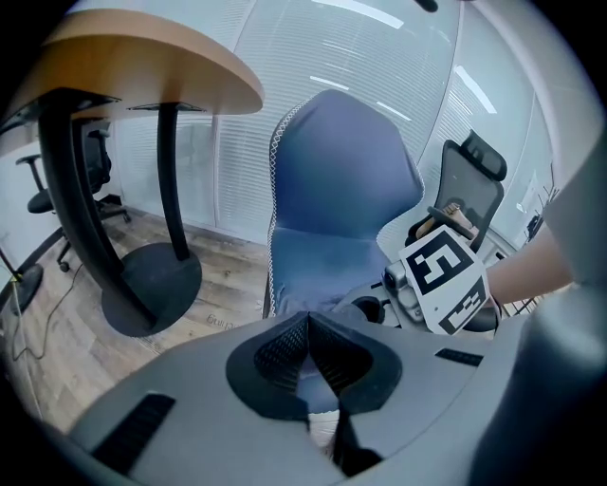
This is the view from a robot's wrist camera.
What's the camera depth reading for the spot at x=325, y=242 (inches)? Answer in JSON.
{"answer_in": 15.4}
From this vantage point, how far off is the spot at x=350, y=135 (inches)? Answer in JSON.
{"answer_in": 11.1}
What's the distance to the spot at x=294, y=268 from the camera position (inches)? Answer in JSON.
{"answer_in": 11.3}
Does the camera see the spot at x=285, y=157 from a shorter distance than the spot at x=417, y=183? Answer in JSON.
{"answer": true}
